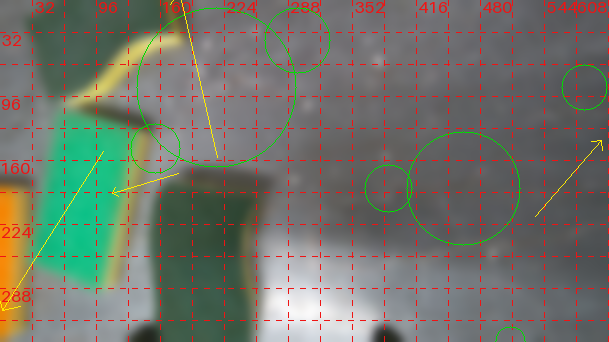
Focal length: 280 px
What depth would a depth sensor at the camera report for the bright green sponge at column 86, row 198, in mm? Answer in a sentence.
In camera coordinates, the bright green sponge at column 86, row 198 has a depth of 206 millimeters.
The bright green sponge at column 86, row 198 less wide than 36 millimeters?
No.
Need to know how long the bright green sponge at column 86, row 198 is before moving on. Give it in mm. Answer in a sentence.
The longest visible dimension of the bright green sponge at column 86, row 198 is 114 millimeters.
